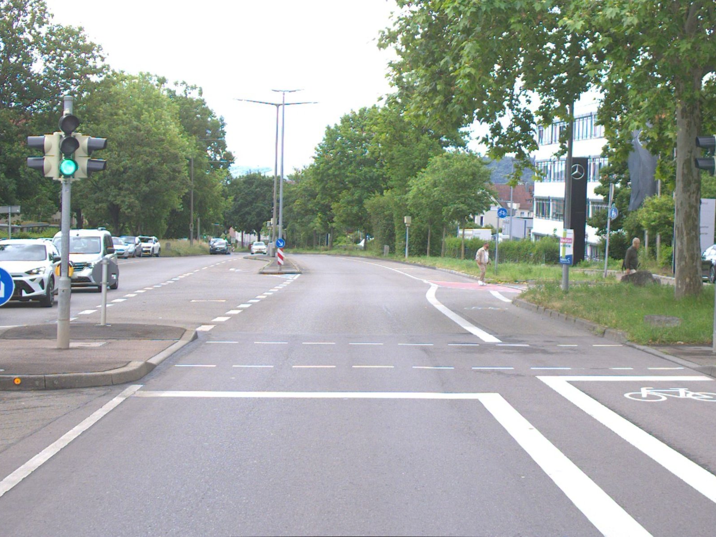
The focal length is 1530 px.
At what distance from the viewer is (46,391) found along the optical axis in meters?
15.0

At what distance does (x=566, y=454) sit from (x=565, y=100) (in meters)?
24.9

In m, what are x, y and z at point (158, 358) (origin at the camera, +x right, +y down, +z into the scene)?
(-2.42, 1.09, 18.59)

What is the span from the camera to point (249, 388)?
15.5 metres

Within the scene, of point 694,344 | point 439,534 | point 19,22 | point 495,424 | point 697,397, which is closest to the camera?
point 439,534

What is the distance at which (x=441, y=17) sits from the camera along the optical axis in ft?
88.9

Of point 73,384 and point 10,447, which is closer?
point 10,447

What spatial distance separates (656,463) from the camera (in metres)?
10.6

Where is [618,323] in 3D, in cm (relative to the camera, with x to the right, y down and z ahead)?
(419, 88, 2467)

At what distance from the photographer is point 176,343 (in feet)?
68.9

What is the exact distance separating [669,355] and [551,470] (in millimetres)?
10422

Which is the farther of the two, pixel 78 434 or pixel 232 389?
pixel 232 389

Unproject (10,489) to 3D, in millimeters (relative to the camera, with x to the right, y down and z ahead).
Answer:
(-2096, 1329, 9252)

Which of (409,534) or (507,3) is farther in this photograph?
(507,3)

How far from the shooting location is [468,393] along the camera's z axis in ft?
49.6

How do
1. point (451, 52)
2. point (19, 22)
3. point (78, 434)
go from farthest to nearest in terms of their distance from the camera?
point (19, 22) > point (451, 52) > point (78, 434)

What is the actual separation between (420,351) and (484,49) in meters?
5.57

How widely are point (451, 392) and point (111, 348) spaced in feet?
20.1

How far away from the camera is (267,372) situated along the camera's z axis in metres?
17.2

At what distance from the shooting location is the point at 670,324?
2295cm

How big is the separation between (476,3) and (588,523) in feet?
52.1

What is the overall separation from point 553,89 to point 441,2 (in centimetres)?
596

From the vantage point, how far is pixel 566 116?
35.4 m
